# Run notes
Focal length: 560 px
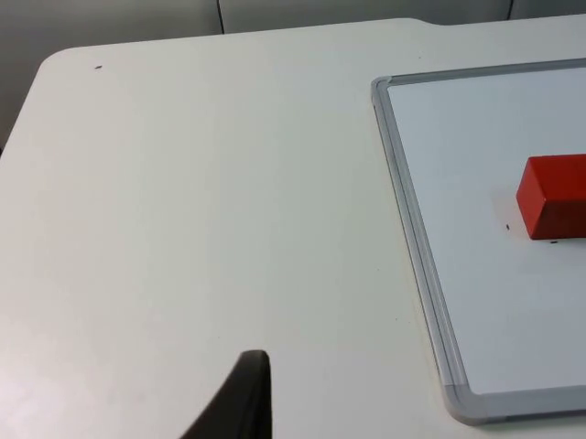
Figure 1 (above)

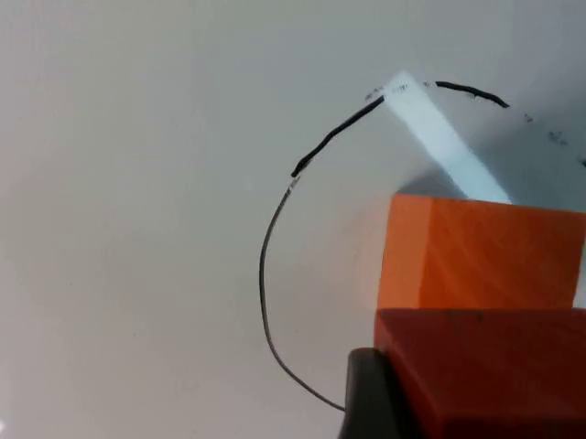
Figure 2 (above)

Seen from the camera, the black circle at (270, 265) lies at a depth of 220mm.
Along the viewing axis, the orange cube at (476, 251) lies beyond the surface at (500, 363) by 71mm.
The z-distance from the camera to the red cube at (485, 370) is 96mm.
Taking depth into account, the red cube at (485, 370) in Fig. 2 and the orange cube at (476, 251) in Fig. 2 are 79mm apart.
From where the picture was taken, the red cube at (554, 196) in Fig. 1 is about 433mm away.
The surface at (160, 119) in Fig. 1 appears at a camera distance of 623mm.
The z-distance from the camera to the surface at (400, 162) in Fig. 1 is 547mm.
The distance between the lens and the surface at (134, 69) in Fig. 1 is 691mm.
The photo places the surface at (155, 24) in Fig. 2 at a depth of 214mm.
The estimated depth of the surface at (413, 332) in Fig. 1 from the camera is 429mm.
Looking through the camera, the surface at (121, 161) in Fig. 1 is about 580mm away.
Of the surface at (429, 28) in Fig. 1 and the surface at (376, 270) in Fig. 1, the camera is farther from the surface at (429, 28) in Fig. 1.
